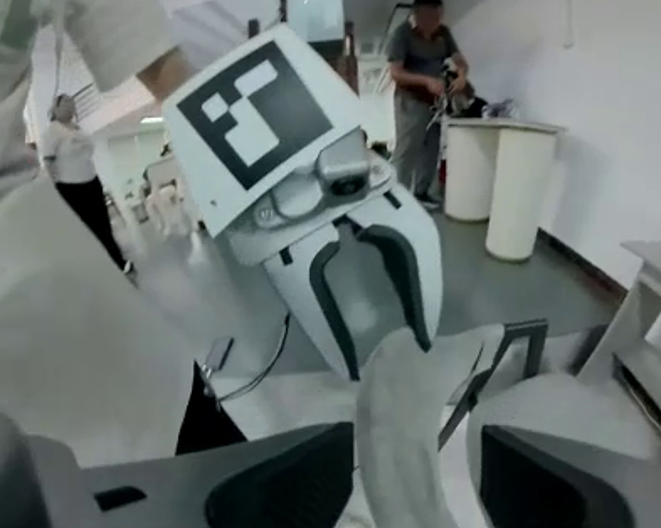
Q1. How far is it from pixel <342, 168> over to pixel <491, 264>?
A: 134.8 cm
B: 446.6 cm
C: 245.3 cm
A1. A

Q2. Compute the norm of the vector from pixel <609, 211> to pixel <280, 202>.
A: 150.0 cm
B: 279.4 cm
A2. A

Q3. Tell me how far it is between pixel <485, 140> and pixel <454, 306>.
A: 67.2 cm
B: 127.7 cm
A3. B

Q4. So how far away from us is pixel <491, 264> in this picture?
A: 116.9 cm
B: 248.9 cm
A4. A

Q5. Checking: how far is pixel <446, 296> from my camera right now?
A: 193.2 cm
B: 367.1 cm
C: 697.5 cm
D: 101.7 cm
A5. D

